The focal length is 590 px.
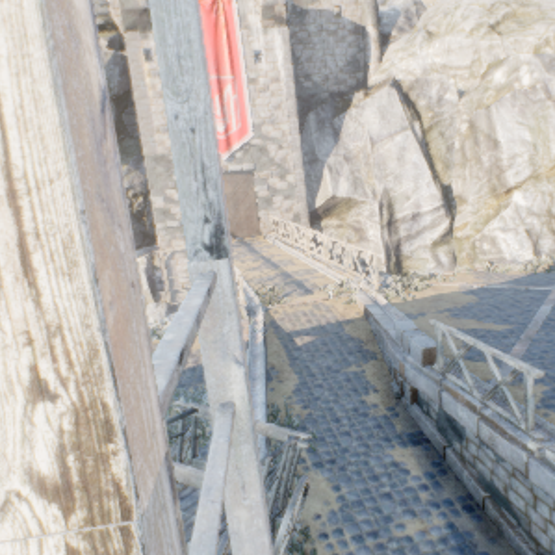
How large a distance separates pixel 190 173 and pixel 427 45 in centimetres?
3732

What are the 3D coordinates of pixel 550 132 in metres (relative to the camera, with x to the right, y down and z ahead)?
(14.49, -7.66, 30.26)

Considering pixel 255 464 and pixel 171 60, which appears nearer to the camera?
pixel 171 60

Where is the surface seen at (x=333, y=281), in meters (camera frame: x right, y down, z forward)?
(2.06, 0.14, 20.96)

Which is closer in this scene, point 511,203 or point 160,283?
point 511,203

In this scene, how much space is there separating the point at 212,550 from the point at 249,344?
1253 cm

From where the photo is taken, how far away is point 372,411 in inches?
502

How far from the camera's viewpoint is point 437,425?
11379 mm

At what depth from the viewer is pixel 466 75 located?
35820mm

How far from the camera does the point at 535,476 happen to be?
7934 millimetres

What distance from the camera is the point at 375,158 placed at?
36.5 m

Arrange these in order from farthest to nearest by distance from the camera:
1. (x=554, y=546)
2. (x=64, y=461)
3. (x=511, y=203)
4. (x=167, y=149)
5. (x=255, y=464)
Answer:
(x=167, y=149)
(x=511, y=203)
(x=554, y=546)
(x=255, y=464)
(x=64, y=461)

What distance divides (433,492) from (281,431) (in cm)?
463

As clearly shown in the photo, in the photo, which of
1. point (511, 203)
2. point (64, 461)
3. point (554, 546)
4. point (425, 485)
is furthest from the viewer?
point (511, 203)

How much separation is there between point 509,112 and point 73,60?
114 feet

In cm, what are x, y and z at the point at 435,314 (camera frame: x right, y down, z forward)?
(431, 100, 1568)

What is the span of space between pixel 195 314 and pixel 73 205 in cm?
177

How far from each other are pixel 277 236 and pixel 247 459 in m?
30.9

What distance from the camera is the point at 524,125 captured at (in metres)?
31.3

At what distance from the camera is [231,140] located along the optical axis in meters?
35.0

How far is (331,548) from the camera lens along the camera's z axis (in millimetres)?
9327

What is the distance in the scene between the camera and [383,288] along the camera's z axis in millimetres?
18326
